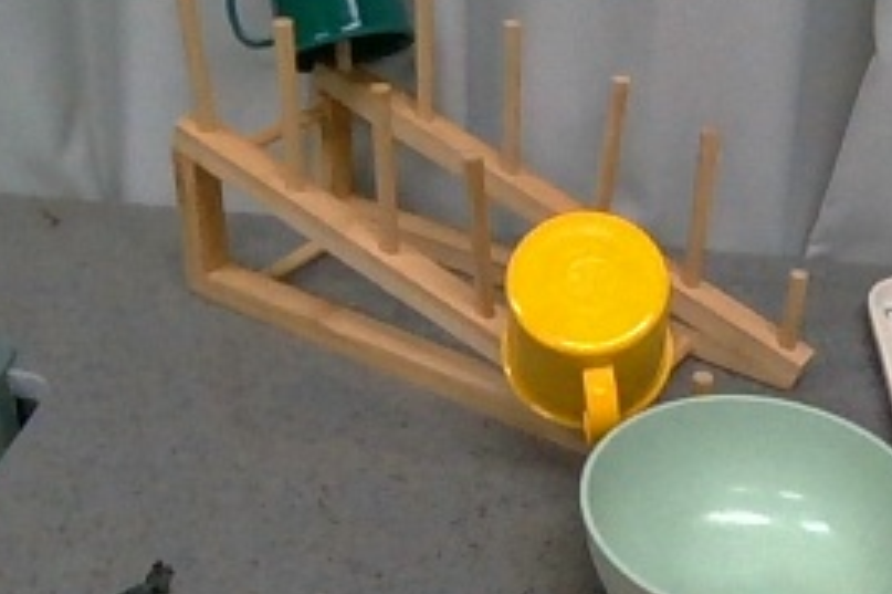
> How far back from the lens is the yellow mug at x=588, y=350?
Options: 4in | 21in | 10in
21in
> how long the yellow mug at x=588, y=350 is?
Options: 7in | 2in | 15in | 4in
4in
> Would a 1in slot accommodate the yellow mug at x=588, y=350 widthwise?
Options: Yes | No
No
